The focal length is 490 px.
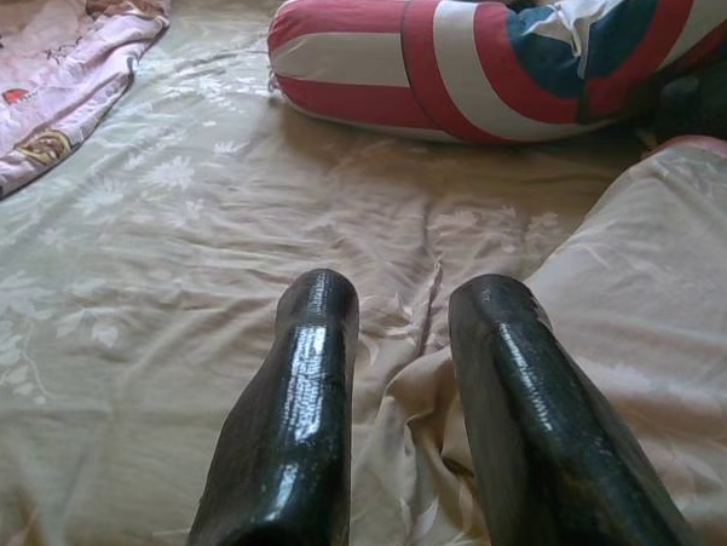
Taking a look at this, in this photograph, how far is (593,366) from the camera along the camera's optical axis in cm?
35.6

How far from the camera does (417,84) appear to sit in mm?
721

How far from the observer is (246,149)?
31.08 inches

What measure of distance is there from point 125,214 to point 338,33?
410 mm

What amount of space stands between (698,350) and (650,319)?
0.137 ft

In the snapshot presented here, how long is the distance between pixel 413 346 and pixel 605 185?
17.25 inches

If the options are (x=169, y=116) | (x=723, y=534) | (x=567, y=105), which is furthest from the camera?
(x=169, y=116)

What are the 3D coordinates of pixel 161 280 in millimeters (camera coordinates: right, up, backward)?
(-233, -9, -561)

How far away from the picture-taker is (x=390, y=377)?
47.1 centimetres

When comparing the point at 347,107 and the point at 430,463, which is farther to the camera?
the point at 347,107

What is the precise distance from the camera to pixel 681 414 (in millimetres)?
321

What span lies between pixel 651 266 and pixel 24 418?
58.3 centimetres

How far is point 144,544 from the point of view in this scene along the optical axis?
36.4 centimetres

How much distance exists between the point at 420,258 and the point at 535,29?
0.376m

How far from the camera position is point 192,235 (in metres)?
0.627

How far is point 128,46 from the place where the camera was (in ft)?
3.267

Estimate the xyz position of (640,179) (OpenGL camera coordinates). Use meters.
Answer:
(0.341, 0.115, -0.594)

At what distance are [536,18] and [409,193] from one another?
1.025 feet

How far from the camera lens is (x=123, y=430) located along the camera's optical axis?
0.425m

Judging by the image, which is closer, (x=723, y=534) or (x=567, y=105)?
(x=723, y=534)

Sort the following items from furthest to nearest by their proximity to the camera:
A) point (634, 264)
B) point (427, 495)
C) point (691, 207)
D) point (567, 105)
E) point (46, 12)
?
point (46, 12) > point (567, 105) > point (691, 207) > point (634, 264) > point (427, 495)

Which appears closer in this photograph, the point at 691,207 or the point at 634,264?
the point at 634,264

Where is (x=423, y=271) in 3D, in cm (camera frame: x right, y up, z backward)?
(7.3, 0.1, -59.5)
